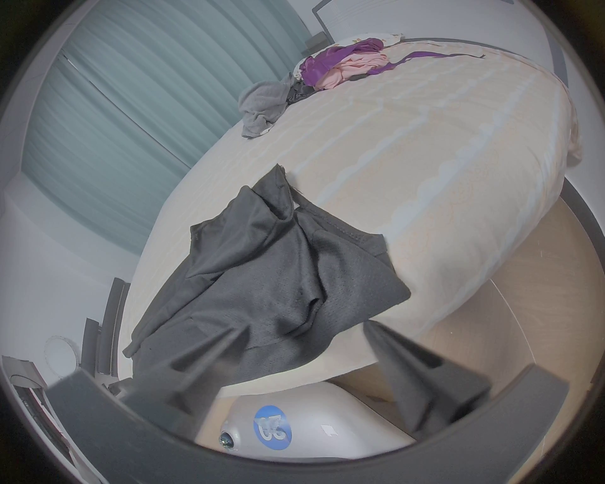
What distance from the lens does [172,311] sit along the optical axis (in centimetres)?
19.8

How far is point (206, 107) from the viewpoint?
1042 millimetres

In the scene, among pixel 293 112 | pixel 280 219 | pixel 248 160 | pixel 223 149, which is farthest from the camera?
pixel 223 149

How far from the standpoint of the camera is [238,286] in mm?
153

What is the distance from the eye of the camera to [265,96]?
1.263ft

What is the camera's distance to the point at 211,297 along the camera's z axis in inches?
7.02

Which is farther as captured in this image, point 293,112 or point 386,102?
point 293,112

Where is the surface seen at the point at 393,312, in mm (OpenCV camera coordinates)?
(61, 46, 95)

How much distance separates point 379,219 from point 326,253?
4.8 cm

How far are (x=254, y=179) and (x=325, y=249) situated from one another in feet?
0.69

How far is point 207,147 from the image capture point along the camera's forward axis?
129.8 centimetres

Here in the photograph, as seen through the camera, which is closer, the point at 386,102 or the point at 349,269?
the point at 349,269

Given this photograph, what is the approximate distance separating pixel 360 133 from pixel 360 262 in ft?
0.55

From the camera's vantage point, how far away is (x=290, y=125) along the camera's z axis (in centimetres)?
31.5

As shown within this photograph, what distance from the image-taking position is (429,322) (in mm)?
89

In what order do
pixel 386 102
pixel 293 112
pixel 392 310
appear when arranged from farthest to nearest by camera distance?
pixel 293 112
pixel 386 102
pixel 392 310

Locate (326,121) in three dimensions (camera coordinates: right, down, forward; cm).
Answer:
(4.2, -20.9, 24.1)

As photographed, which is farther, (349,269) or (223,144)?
(223,144)

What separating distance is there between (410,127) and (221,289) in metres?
0.28

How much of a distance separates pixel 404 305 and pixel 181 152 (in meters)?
1.90

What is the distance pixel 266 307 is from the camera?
0.447 ft

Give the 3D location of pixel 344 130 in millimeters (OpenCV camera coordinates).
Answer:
(60, -157, 198)

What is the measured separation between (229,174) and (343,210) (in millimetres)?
340
